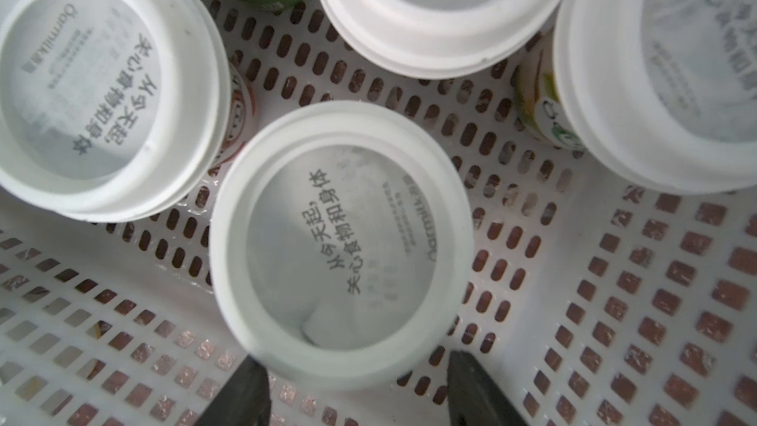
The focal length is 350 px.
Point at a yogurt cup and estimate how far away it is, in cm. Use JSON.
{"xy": [341, 235], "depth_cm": 9.7}
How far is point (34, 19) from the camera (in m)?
0.098
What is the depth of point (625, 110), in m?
0.087
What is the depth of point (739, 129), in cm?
8.6
